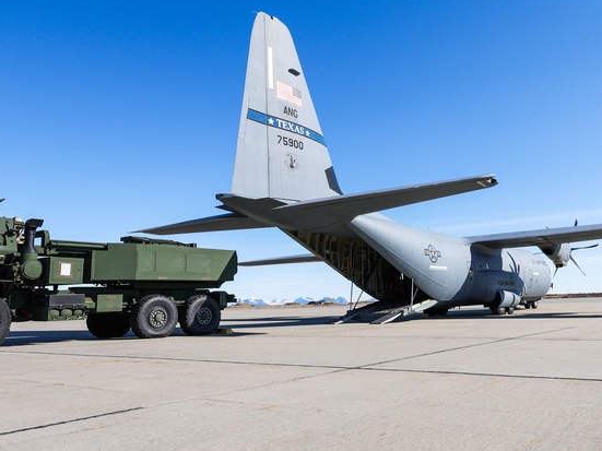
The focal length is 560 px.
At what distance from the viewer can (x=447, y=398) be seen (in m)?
4.72

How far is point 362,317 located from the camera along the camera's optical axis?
18.1 m

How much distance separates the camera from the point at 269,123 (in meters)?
13.7

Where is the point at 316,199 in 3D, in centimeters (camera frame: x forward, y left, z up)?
(1430, -44, 67)

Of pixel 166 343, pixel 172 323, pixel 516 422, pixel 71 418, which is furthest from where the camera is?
pixel 172 323

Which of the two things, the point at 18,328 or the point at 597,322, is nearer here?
the point at 597,322

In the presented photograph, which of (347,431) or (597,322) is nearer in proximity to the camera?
(347,431)

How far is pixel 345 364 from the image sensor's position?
728cm

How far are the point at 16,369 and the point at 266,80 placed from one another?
27.3 ft

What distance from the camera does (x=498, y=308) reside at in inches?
827

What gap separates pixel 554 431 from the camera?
3463mm

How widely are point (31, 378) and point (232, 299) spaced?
869cm

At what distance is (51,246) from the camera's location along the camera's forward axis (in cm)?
1326

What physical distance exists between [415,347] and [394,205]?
16.1 feet

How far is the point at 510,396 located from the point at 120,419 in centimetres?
314

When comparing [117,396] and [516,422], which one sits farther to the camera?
[117,396]

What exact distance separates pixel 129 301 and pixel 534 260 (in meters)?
17.9

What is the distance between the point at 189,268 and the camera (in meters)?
15.0

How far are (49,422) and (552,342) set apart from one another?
25.2 ft

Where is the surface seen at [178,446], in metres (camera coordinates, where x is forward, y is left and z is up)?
(3.68, 0.74, -1.37)

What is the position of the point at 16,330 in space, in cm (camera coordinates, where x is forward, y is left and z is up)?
(2167, 981, -368)

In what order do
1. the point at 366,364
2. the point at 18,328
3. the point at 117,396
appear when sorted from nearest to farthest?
the point at 117,396, the point at 366,364, the point at 18,328

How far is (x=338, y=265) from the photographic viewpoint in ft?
57.8
